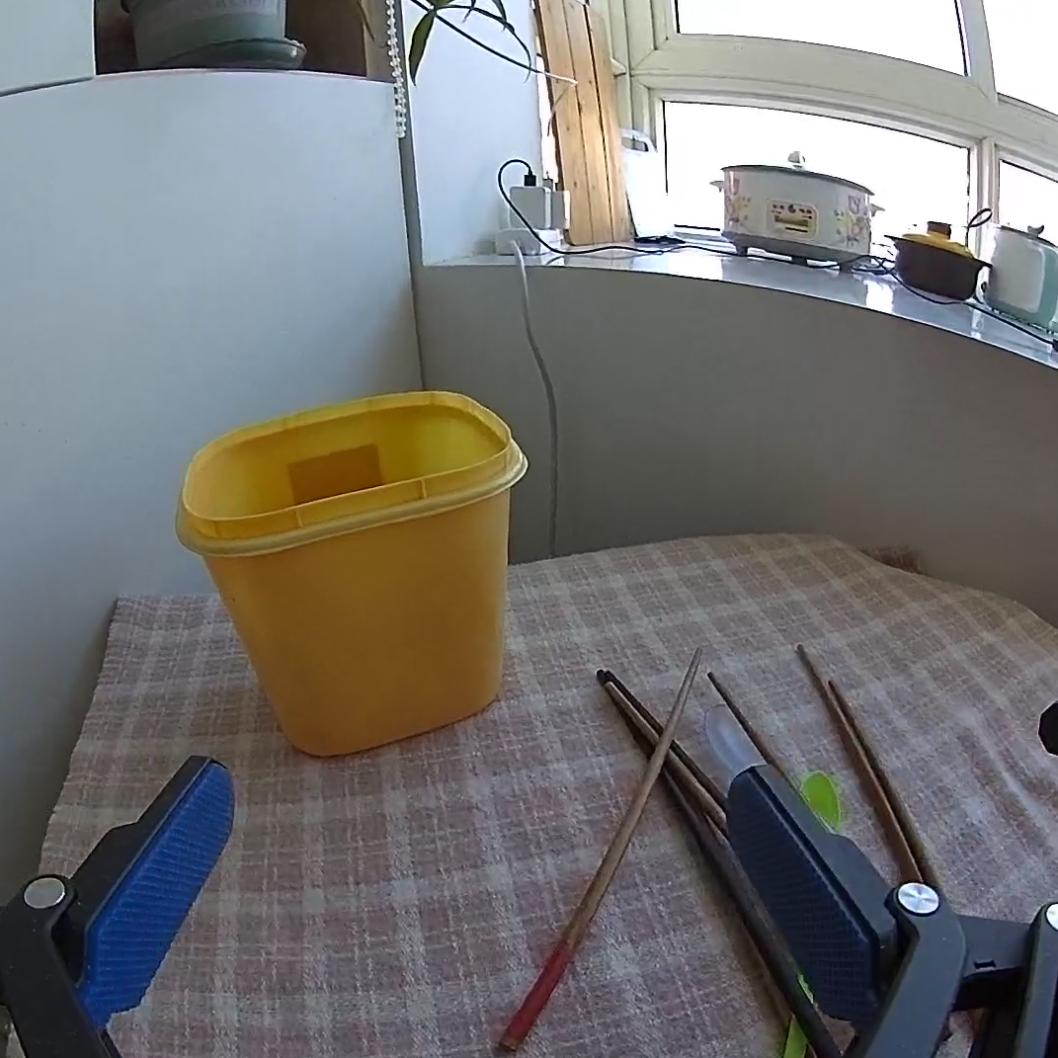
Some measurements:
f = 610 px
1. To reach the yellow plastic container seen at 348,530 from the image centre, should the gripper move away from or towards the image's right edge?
away from
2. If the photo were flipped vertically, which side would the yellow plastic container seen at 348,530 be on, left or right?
left
